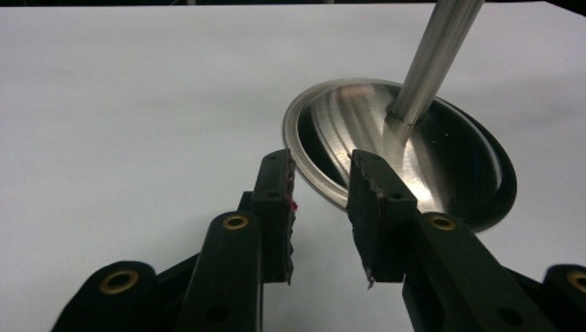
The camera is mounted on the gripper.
Is the surface at (424, 65) less than 330 mm away from where the picture was taken?
=> yes
At what distance from the camera does the surface at (542, 181) appear, in mm? Just the number.
=> 185
How far does the camera sit from the surface at (94, 89), in mm? Just the number.
=> 200
Figure out whether the surface at (112, 231) or the surface at (470, 56) is nearer the camera.
=> surface at (112, 231)
What's the camera's distance to the surface at (296, 252), in mm? Just the number.
=> 133
Give me the range from the camera to the surface at (252, 83). Give it in mm. Just the number.
=> 226
